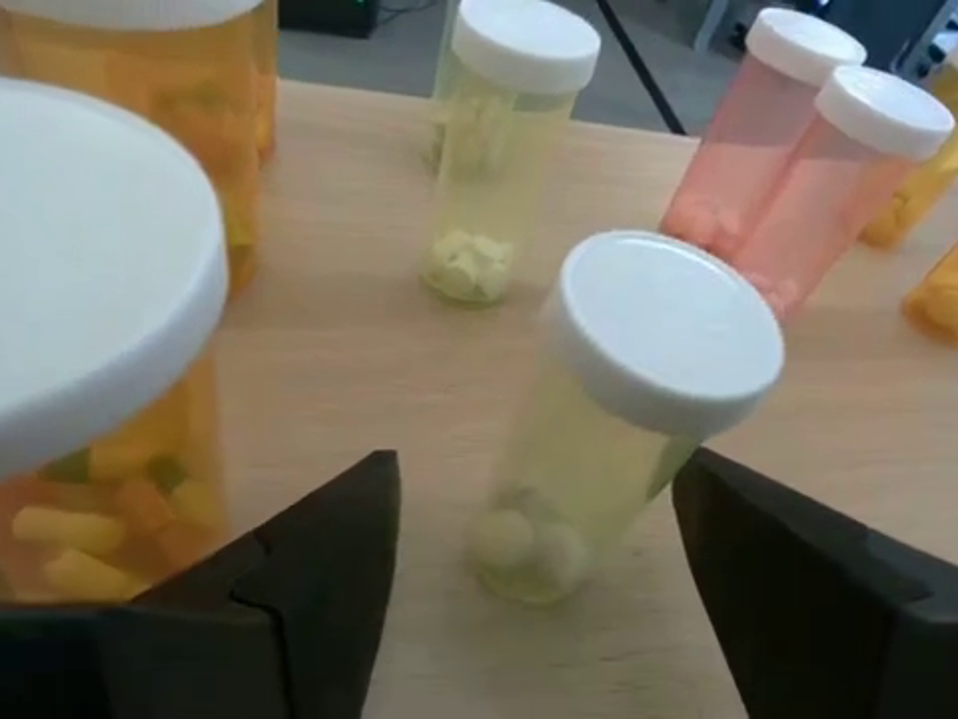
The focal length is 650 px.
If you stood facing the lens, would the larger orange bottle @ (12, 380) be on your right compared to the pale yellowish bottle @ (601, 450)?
Yes.

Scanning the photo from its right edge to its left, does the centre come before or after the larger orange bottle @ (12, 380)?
Before.

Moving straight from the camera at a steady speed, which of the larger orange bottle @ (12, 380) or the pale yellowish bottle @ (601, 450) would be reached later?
The pale yellowish bottle.

